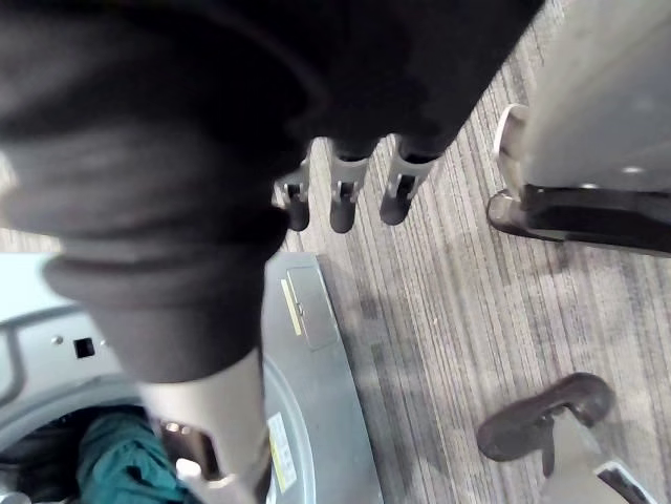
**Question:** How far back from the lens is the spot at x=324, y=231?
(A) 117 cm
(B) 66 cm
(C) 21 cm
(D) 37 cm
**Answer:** (B) 66 cm

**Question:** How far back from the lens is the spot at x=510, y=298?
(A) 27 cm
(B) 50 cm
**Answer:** (B) 50 cm

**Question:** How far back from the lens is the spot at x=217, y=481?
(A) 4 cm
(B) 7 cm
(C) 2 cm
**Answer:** (B) 7 cm

